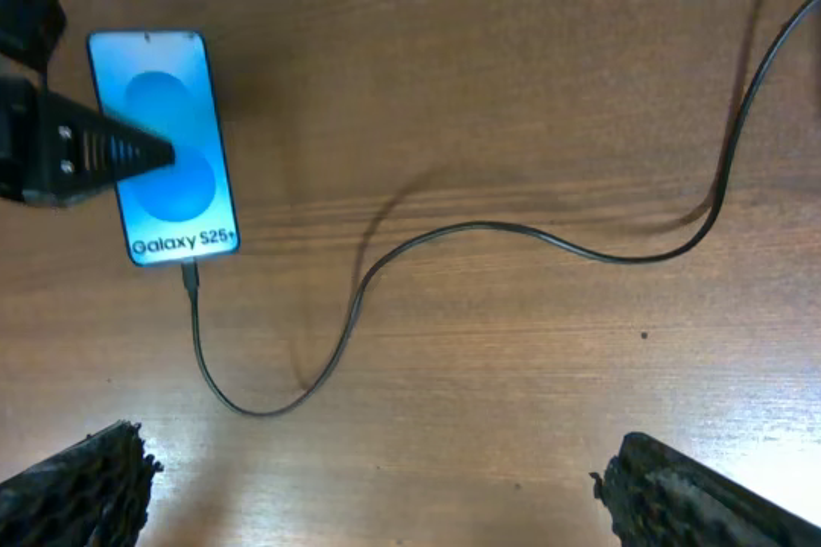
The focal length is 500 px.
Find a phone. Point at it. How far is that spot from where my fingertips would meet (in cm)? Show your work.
Where the fingertips would meet: pixel (382, 452), depth ≈ 9.5 cm
Phone: pixel (149, 63), depth ≈ 33.9 cm
Ahead = object depth − fingertip depth = 33.9 − 9.5 = 24.4 cm
Right of the fingertips ≈ -16.1 cm
Down from the fingertips ≈ -17.9 cm
Straight-line distance = √(ahead² + right² + down²) = √(24.4² + (-16.1)² + (-17.9)²) = 34.3 cm
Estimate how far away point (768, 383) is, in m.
0.303
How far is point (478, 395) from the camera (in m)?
0.358
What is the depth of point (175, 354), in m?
0.438
